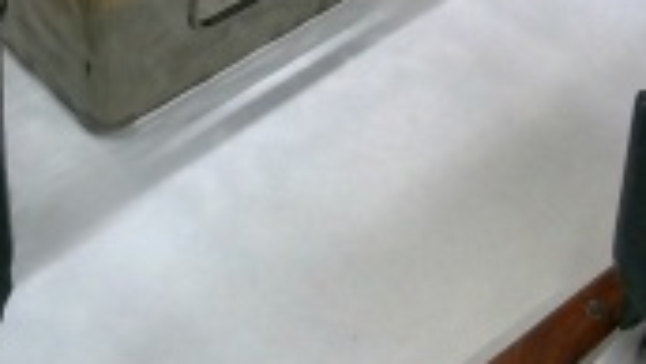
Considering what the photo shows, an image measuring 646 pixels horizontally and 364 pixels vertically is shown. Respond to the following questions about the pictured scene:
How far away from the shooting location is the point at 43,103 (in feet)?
0.878

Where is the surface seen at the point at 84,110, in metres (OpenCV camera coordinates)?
(-0.078, -0.023, 0.260)

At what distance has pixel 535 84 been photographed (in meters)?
0.328

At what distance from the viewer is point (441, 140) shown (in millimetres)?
297

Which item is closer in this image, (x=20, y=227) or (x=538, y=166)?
(x=20, y=227)

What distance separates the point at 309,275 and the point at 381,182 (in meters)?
0.047

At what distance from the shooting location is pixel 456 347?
0.246 m

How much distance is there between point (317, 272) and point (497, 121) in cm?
10.1

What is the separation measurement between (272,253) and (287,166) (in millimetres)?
35

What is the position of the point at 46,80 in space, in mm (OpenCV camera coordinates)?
(-94, -34, 268)

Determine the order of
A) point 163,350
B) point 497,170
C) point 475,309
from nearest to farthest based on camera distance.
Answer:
point 163,350 < point 475,309 < point 497,170

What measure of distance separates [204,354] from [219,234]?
1.55 inches

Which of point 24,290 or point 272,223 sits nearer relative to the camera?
point 24,290

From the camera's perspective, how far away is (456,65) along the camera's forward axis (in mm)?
325

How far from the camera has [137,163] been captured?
0.261 m

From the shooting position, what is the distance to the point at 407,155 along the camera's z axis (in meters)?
0.289

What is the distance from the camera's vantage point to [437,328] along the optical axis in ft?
0.815

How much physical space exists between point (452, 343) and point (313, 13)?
13.9 centimetres

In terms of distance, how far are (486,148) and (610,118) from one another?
5.9cm

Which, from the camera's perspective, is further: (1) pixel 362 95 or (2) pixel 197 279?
(1) pixel 362 95

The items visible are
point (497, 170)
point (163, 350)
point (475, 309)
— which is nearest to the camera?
point (163, 350)

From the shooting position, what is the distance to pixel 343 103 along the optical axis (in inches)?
11.75

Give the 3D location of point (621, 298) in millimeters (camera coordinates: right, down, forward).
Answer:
(88, 34, 258)
